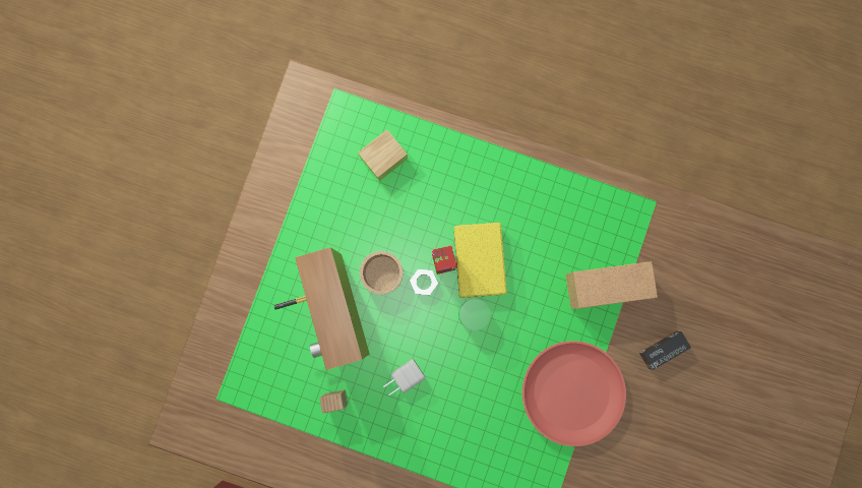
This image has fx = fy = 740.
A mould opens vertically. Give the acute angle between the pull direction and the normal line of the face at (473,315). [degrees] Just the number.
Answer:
0
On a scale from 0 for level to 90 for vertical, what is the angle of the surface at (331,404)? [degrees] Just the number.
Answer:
0
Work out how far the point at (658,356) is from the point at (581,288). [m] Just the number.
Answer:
0.141
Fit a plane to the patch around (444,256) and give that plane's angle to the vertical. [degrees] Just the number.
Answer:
90
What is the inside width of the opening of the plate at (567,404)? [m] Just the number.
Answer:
0.129
